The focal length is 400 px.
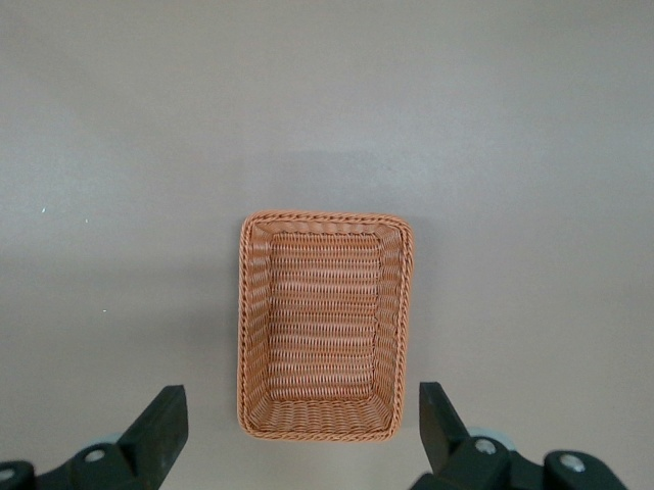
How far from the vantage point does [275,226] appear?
0.59 m

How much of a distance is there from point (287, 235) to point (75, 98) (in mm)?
378

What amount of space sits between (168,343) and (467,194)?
20.77 inches

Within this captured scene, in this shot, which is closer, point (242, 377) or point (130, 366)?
point (242, 377)

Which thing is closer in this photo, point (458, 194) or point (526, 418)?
point (458, 194)

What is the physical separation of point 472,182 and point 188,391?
1.842 feet

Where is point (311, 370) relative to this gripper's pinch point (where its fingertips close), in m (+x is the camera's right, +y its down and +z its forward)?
(-0.019, 0.140, 0.475)

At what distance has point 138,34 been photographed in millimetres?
577

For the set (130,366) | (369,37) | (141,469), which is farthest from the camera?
(130,366)

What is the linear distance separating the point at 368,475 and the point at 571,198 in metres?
0.56

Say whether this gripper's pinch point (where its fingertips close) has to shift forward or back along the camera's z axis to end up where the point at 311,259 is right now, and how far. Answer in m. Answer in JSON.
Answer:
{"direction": "forward", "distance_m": 0.452}

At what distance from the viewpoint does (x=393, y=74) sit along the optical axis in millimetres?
587

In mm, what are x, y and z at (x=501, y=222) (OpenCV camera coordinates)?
(267, -38, 614)

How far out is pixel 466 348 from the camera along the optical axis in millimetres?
637

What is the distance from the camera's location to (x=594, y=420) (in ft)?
2.14

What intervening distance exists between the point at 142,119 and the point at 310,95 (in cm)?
25.5

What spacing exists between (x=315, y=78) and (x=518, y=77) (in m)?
0.30

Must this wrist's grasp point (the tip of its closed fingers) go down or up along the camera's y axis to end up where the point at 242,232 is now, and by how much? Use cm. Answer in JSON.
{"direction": "up", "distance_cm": 8.0}

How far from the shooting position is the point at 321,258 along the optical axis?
615mm

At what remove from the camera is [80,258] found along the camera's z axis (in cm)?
61.5

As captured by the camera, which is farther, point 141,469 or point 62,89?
point 62,89

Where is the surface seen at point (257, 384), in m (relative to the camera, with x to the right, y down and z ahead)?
(-0.113, 0.215, 0.614)

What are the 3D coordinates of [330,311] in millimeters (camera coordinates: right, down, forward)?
(2, 103, 625)

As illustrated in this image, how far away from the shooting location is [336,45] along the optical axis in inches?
22.88

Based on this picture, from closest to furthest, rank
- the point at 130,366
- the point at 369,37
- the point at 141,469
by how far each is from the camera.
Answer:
the point at 141,469 < the point at 369,37 < the point at 130,366

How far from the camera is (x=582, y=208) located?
2.007ft

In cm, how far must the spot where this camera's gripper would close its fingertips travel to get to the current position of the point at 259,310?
44.7
